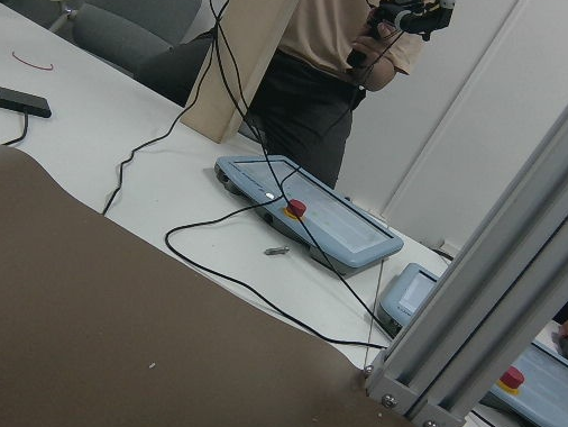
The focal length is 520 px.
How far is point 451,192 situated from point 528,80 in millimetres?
533

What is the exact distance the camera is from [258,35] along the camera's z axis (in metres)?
0.956

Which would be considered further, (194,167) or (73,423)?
(194,167)

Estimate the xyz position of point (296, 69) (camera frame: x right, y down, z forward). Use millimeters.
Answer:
(34, -384, 1385)

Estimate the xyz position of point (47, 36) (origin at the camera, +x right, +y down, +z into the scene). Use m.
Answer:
(-0.508, -0.380, 1.100)

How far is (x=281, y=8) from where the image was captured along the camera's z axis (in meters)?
0.936

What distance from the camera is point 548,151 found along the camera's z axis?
0.984 feet

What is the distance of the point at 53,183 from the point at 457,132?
2.026 metres

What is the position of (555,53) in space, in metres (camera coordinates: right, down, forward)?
(1.038, -0.613, 2.024)

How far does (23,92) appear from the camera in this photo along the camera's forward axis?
30.24 inches

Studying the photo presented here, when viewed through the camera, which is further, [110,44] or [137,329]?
[110,44]

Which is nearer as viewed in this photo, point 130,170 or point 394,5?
point 130,170

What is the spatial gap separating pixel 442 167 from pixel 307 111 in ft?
3.590

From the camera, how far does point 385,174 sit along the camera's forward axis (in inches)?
91.47

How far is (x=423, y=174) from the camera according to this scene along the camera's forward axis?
2283 millimetres

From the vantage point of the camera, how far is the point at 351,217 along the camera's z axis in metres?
0.918

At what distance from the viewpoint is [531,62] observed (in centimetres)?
205.3

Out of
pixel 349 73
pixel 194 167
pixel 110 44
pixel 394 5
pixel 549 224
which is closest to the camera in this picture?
pixel 549 224

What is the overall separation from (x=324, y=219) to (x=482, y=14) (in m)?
1.585

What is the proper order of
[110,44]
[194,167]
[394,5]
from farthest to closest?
1. [110,44]
2. [394,5]
3. [194,167]

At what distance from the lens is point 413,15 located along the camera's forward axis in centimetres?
99.8

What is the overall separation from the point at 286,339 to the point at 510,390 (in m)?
0.390

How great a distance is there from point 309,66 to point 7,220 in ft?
3.753
